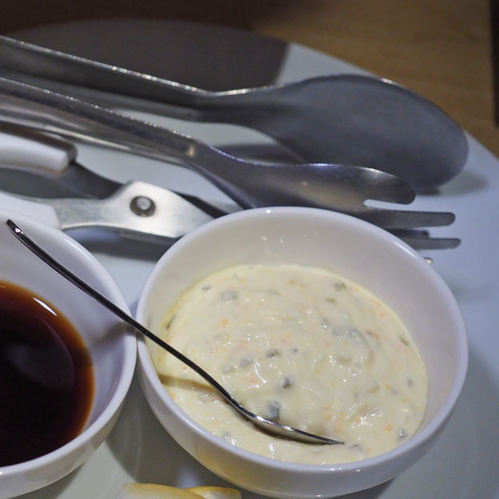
Taking its longest dimension, the stainless steel spoon in sauce seen at (169, 349) measures about 10.9 centimeters.
A gripper closing on the bowl of tartar sauce seen at (302, 350) needs an opening of about 9.4 centimeters.
From where the picture was taken, the stainless steel spoon in sauce seen at (169, 349) is about 33.7 centimeters away.
